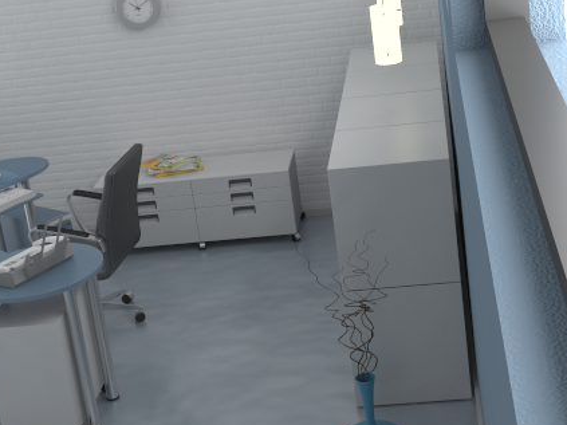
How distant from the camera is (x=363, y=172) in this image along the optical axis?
5.06m

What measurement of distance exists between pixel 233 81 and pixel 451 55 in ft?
12.6

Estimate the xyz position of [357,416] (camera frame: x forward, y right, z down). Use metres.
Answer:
(5.40, 0.33, 0.91)

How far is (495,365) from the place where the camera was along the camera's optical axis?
6.92ft

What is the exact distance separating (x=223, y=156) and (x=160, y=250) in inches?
28.5

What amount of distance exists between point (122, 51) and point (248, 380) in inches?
106

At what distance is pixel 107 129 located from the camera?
7.83m

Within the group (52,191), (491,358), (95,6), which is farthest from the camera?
(52,191)

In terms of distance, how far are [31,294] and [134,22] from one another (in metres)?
2.75

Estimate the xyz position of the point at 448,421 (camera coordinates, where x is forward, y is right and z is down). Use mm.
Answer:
(5252, 722, 910)

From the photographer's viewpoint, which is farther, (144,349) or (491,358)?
(144,349)

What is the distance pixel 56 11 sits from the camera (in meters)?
7.58

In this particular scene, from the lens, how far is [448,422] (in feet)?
17.2

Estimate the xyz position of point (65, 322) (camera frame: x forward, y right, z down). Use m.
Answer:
(5.40, -0.97, 0.49)

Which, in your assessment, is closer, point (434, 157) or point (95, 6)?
point (434, 157)

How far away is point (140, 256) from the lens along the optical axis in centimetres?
760

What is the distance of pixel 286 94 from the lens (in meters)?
7.62

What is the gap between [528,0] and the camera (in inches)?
121

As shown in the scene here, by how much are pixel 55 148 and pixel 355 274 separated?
10.9ft

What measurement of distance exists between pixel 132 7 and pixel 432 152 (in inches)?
119

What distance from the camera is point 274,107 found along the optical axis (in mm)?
7661

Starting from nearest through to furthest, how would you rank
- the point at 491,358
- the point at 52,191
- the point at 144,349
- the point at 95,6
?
1. the point at 491,358
2. the point at 144,349
3. the point at 95,6
4. the point at 52,191

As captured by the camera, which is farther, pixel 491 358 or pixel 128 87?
pixel 128 87
